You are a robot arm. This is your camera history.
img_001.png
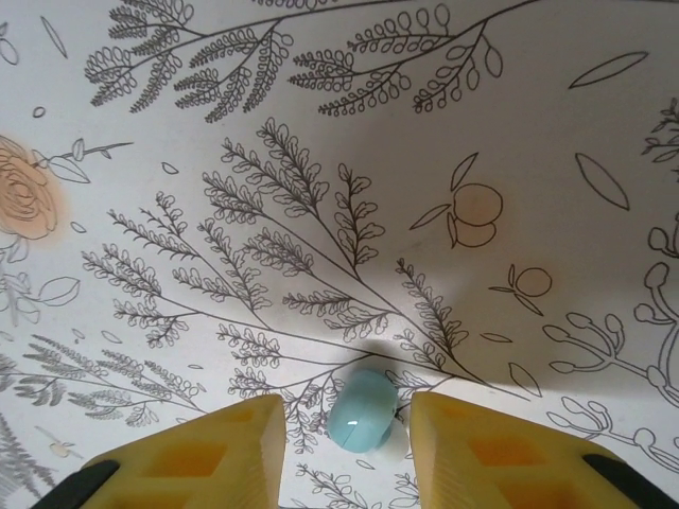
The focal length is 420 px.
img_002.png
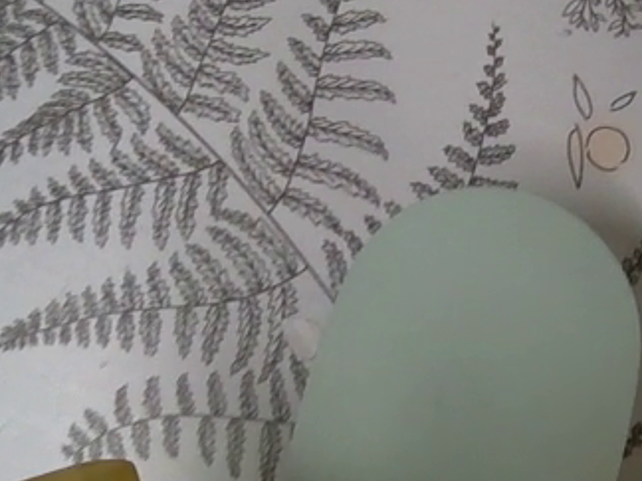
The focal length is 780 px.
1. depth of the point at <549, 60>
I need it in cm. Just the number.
12.6
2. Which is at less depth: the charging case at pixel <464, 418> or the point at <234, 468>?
charging case at pixel <464, 418>
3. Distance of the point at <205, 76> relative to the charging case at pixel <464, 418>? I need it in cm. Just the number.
7.7
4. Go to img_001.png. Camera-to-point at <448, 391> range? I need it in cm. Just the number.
10.3
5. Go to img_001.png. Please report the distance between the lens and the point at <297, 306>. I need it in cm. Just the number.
10.4
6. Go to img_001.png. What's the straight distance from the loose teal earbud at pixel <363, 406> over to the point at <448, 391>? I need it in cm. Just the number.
2.2
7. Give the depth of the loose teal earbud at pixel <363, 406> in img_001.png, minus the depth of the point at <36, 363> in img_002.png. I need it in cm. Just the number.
-3.7
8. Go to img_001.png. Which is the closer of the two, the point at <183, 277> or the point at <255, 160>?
point at <255, 160>
